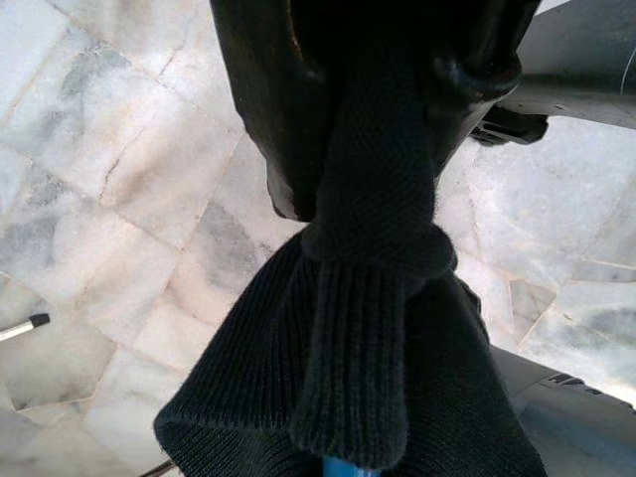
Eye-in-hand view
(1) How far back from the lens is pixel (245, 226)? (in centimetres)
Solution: Depth: 80 cm.
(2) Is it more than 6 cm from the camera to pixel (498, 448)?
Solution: yes
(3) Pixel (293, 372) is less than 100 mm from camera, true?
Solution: yes
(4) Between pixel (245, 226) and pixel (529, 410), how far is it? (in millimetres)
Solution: I get 634 mm.
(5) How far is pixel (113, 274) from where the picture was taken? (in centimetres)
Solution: About 82 cm.
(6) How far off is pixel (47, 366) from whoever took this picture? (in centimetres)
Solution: The depth is 89 cm.
